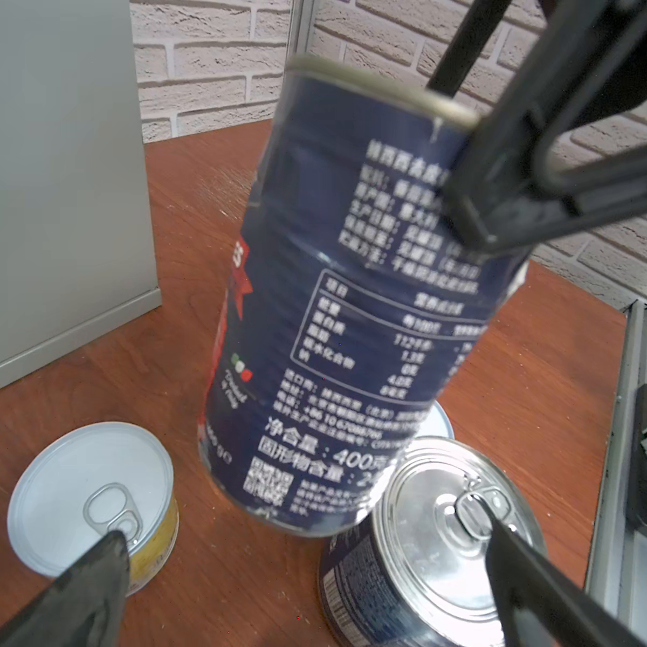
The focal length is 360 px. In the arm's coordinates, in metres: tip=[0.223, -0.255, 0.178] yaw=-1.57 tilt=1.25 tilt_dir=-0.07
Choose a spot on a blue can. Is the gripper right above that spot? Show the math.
Blue can: at (359, 308)
Where the gripper would land: (252, 646)
Gap right in the image ≈ 0.001 m
Gap up in the image ≈ 0.028 m
Image right, in the arm's axes = (cos(yaw), sin(yaw)) = (cos(-1.57), sin(-1.57)) = (0.001, -1.000)
Image up, in the arm's axes = (-sin(yaw), cos(yaw)) = (1.000, 0.001)
Move = gap right × image right + gap up × image up = 0.001 × (0.001, -1.000) + 0.028 × (1.000, 0.001) = (0.028, -0.001) m
Target = tip + move = (0.223, -0.255) + (0.028, -0.001) = (0.251, -0.256) m
Distance to move = √(0.028² + (-0.001)²) = 0.028 m
Lined up (within 0.02 m)? 0.028 ≥ 0.02, so no
